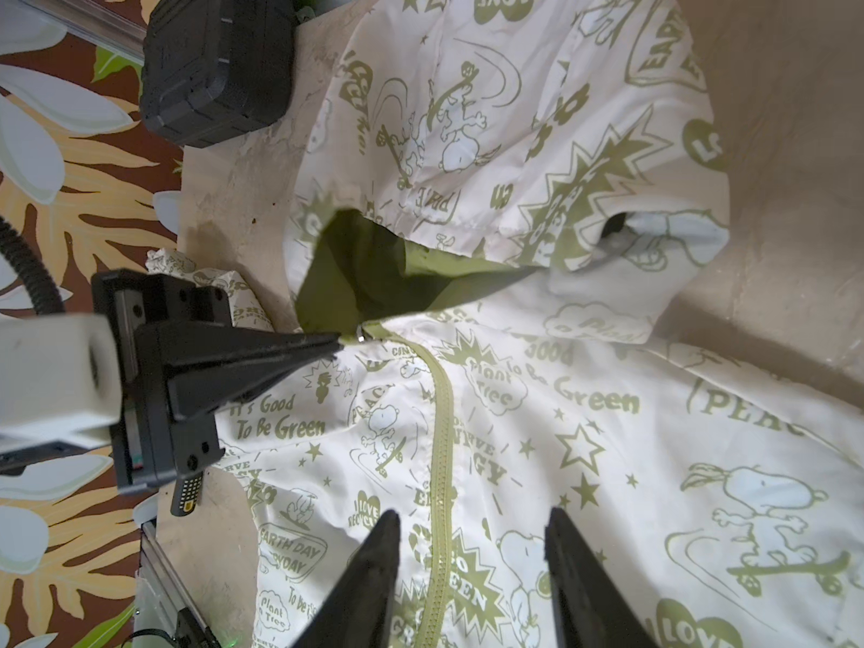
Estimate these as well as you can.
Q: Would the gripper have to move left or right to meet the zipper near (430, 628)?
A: left
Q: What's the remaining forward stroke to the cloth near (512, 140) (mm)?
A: around 147 mm
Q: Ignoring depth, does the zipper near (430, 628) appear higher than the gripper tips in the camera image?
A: no
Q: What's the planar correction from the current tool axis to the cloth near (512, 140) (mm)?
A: right 21 mm, up 83 mm
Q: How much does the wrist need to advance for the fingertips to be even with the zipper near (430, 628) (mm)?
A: around 74 mm
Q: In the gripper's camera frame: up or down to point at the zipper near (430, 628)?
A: down
